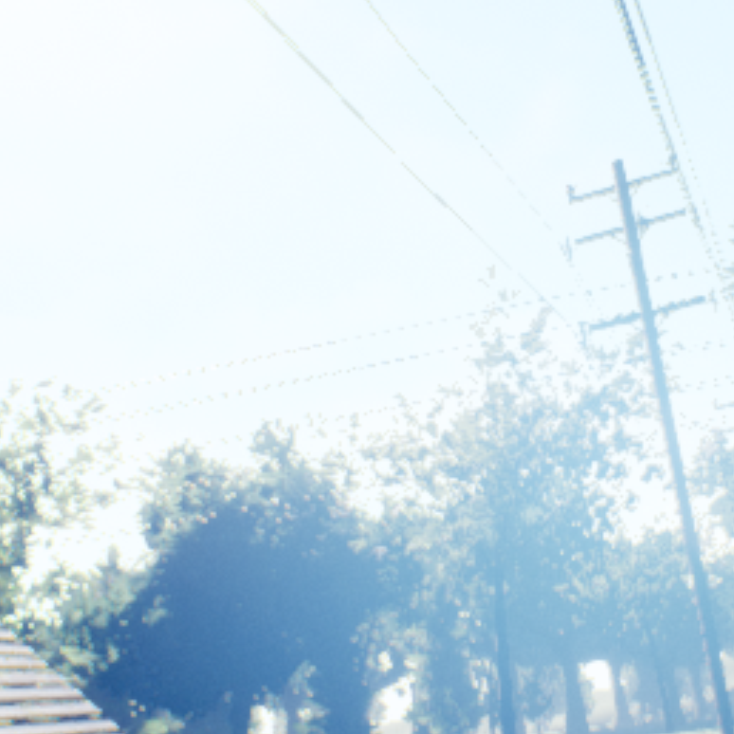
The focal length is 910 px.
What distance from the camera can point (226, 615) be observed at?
62664 mm

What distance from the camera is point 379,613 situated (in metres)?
73.4

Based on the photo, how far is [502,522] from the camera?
44187mm

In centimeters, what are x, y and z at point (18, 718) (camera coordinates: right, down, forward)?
(-372, 395, 1146)

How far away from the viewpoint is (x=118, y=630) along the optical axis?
6301 cm

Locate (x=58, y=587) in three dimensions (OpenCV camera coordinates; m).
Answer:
(-13.80, 10.38, 47.67)

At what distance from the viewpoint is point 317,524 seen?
6680 centimetres

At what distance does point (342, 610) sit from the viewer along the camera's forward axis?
69.8m

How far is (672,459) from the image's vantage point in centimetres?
1378

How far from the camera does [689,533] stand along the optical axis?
13.3 m

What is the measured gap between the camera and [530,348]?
43446 millimetres

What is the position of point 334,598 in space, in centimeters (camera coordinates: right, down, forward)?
(-157, 1755, 7183)
